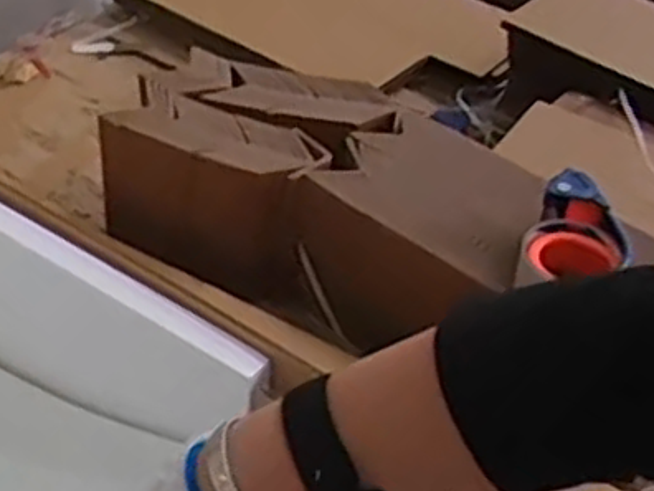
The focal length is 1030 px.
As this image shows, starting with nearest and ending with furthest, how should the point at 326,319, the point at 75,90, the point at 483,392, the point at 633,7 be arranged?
the point at 483,392, the point at 326,319, the point at 75,90, the point at 633,7

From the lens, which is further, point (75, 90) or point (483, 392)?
point (75, 90)

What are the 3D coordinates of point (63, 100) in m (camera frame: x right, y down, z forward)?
(-0.365, -0.202, 1.420)

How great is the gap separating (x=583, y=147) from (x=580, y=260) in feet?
1.47

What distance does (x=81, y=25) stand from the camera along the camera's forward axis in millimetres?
1589

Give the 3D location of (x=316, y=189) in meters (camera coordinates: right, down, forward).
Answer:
(-0.011, -0.055, 1.013)

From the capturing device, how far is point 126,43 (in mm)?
1549

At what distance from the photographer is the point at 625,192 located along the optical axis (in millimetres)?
1315

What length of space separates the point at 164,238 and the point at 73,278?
382 mm

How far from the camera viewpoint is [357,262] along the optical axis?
102.2 cm

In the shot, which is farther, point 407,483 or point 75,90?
point 75,90

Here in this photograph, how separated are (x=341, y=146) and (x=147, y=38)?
57.3cm

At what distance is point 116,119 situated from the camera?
108.3 centimetres

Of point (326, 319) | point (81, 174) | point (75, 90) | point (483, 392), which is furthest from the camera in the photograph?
point (75, 90)

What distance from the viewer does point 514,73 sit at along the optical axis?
1.57 meters

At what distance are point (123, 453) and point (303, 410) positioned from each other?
0.32 m

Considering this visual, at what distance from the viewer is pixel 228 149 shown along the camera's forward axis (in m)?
1.05

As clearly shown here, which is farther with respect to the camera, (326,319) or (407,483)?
(326,319)

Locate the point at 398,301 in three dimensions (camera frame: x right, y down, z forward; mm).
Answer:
(70, 55, 1011)

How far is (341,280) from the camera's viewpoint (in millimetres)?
1044

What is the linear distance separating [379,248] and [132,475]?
366 millimetres

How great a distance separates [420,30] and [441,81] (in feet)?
0.31

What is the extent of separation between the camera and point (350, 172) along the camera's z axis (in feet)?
3.46
